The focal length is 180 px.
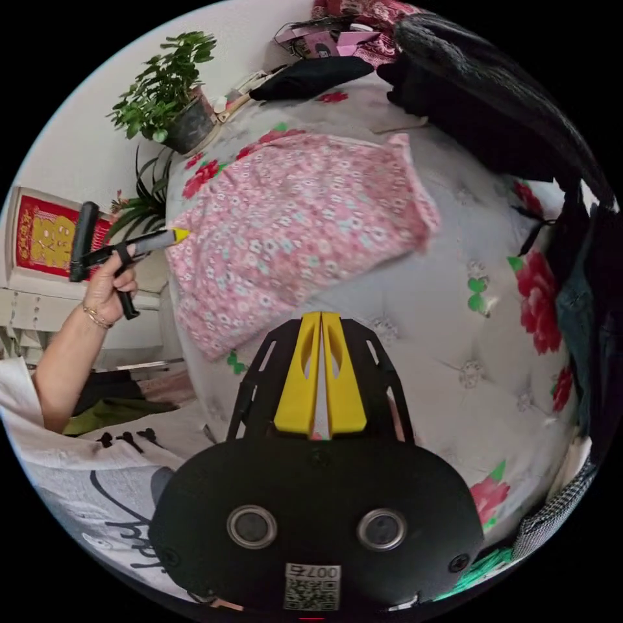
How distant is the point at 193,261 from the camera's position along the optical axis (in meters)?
0.322

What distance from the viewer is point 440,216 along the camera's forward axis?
0.719 ft

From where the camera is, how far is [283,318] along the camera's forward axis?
0.855 feet

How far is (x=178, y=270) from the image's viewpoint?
33.1cm

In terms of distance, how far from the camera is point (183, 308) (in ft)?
1.041

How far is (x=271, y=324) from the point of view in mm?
264

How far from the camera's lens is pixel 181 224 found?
34.6cm
